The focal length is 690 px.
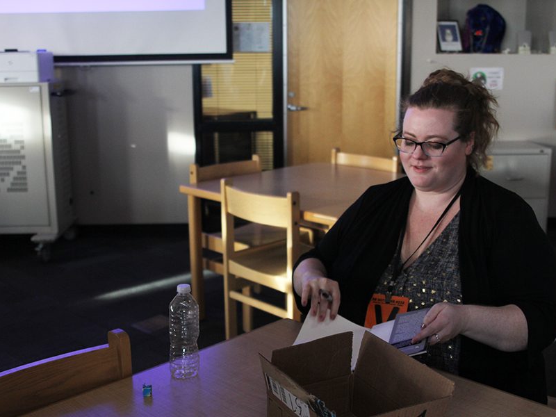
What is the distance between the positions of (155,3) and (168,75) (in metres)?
0.55

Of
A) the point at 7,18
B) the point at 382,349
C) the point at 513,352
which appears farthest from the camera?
the point at 7,18

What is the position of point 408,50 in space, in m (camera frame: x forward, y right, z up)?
(5.22, 0.99, 1.20)

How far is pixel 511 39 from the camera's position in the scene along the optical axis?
5572mm

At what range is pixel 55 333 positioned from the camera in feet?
11.2

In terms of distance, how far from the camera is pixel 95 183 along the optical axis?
5.35 meters

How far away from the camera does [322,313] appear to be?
152cm

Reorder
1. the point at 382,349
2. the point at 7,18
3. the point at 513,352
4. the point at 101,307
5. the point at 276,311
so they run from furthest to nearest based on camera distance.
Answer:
the point at 7,18, the point at 101,307, the point at 276,311, the point at 513,352, the point at 382,349

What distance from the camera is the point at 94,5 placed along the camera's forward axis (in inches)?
192

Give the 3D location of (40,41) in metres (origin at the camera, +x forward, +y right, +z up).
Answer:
(4.89, -1.69, 1.19)

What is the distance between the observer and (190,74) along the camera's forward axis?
5.20 meters

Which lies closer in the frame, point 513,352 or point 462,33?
point 513,352

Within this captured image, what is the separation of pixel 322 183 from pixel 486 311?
196 cm

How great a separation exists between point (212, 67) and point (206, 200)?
3.43 feet

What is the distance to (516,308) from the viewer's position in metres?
1.51

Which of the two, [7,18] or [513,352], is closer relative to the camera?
[513,352]

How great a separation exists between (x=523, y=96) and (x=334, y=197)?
2934 millimetres

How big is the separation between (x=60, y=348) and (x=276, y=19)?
305 centimetres

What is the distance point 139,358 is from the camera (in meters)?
3.11

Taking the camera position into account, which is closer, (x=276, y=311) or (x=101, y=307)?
(x=276, y=311)

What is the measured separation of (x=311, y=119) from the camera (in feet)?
17.7

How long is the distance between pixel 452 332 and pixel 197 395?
0.54 m

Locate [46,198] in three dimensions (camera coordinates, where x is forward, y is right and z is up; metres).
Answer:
(4.69, -1.58, 0.07)
